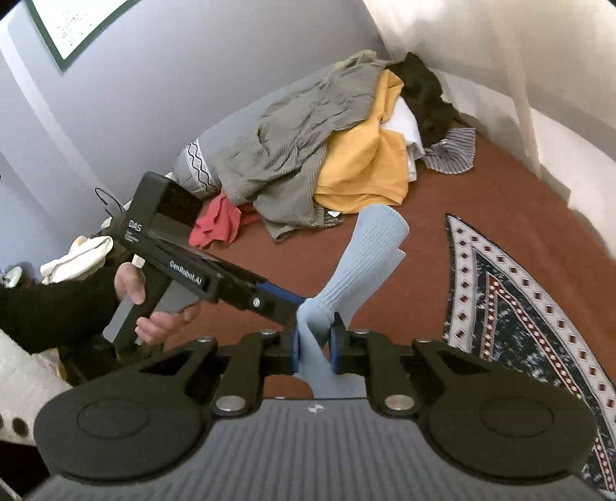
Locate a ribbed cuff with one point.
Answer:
[375, 239]

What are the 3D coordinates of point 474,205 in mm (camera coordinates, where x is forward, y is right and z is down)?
(355, 228, -77)

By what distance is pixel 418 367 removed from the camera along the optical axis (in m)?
0.078

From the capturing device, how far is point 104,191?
0.769 metres

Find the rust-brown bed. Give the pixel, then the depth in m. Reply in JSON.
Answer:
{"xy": [481, 185], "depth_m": 0.372}

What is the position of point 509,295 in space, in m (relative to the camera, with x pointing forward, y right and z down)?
(0.259, 0.214, 0.039)

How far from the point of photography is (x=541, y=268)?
0.257 metres

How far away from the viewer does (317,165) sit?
42.0cm

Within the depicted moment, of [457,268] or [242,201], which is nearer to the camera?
[457,268]

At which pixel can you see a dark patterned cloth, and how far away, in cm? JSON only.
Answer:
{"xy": [512, 308], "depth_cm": 24.8}

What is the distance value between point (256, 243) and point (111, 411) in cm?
46.4

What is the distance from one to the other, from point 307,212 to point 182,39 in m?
0.627

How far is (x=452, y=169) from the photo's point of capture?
413 mm

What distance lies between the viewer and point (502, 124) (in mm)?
349

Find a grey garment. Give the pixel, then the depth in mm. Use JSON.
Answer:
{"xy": [285, 147], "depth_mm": 444}

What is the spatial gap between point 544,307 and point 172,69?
0.931 metres

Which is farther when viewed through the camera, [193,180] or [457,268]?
[193,180]

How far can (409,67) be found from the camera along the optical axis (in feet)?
1.500

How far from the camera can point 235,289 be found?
0.199 meters

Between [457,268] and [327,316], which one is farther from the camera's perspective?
[457,268]

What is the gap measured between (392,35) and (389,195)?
0.439 meters
